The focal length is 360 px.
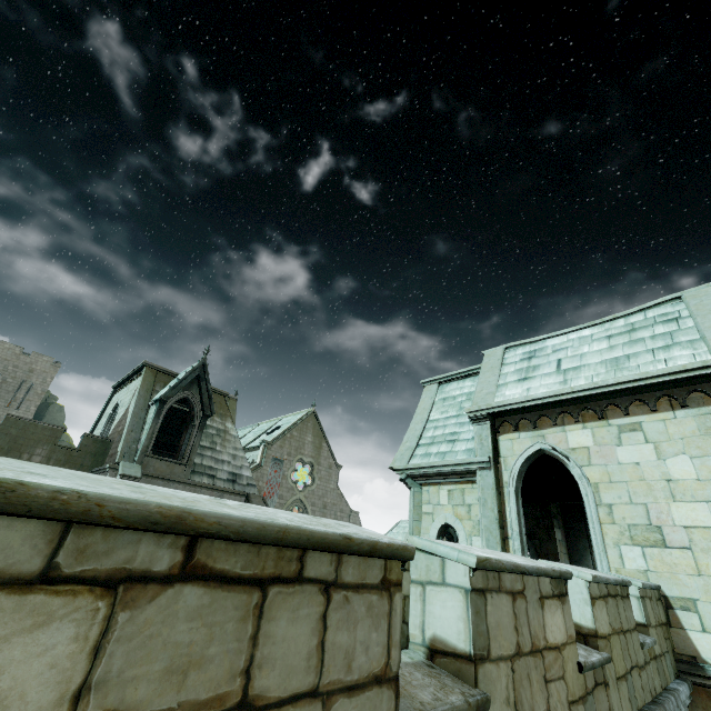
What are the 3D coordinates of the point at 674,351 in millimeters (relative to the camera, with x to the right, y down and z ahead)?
(7805, -95, 8688)

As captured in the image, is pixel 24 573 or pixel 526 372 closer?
pixel 24 573

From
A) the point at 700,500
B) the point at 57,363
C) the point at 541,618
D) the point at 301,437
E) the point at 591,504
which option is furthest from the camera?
the point at 57,363

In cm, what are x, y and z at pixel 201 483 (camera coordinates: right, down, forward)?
(-794, 662, 1834)

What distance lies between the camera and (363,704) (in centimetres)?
172

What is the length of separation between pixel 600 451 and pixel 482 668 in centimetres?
862

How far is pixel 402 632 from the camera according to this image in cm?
652

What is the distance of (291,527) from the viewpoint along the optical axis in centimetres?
166

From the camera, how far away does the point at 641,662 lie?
5145 mm

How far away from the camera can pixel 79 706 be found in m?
1.04

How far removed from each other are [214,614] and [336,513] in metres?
46.3

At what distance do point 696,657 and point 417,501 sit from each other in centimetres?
695

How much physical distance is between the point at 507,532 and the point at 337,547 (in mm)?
9953

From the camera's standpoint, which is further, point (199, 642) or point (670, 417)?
point (670, 417)

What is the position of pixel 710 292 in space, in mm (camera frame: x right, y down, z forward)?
(9399, -1662, 9414)

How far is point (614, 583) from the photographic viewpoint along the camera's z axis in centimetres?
514

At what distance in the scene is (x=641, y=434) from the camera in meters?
8.72

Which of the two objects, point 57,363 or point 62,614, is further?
point 57,363

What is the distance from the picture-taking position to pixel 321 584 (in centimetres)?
174

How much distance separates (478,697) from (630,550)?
8.14m

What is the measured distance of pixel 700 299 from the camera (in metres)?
9.44

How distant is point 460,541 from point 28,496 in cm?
1160

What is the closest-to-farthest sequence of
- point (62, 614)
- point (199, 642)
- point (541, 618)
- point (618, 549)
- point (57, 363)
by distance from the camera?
1. point (62, 614)
2. point (199, 642)
3. point (541, 618)
4. point (618, 549)
5. point (57, 363)
